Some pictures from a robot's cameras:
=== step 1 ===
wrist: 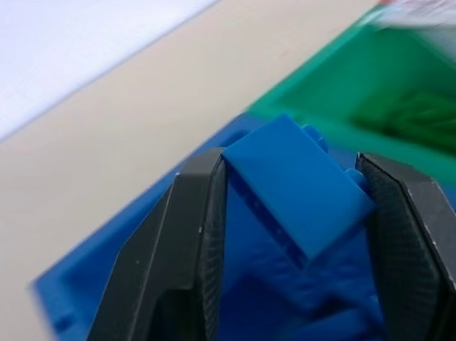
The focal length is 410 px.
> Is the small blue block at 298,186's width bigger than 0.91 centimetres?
Yes.
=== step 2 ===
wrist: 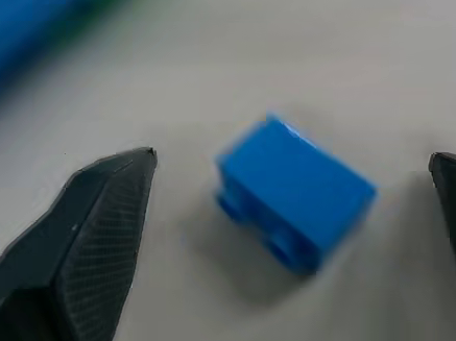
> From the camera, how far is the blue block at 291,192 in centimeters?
9.7
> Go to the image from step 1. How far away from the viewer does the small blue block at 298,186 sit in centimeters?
9.0
